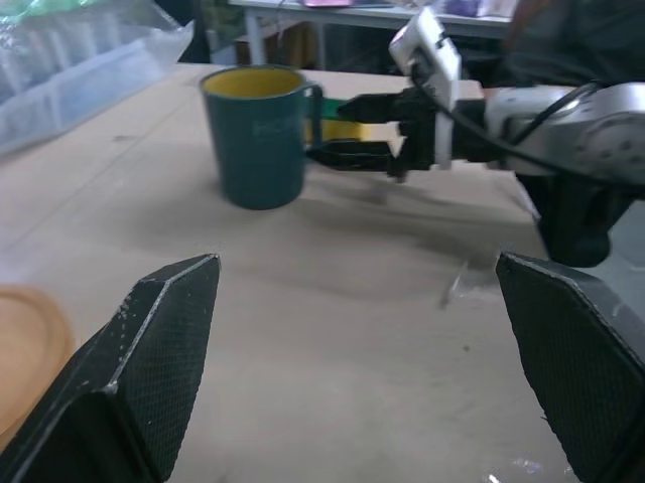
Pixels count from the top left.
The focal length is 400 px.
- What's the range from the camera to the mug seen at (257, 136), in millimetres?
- 293 millimetres.
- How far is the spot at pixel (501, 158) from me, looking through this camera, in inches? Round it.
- 11 inches.
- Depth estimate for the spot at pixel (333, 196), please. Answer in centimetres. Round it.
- 35 centimetres.
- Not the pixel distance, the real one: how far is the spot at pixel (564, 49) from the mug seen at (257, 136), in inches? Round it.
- 35 inches.
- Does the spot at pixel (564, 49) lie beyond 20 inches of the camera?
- Yep.
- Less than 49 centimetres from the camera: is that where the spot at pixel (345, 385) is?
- Yep.
